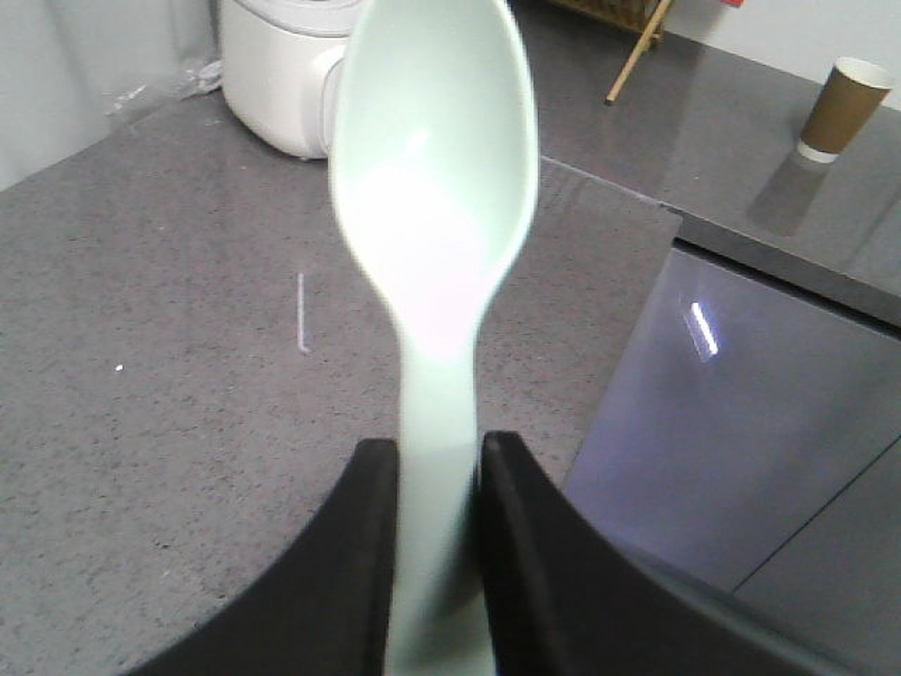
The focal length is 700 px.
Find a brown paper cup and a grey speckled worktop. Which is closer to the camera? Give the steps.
Brown paper cup: pixel (852, 106), depth ≈ 95.8 cm
Grey speckled worktop: pixel (155, 423), depth ≈ 55.0 cm
Compare the depths: 55.0 < 95.8
Closer to the camera: grey speckled worktop
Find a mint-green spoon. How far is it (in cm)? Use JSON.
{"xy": [437, 183], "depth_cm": 15.9}
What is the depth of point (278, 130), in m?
0.793
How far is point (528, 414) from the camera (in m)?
0.615
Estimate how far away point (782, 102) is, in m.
1.152
